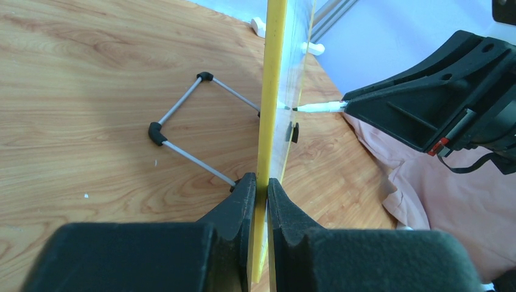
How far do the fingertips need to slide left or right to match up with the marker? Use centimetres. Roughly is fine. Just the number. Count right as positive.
6
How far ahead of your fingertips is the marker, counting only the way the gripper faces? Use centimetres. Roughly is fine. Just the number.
10
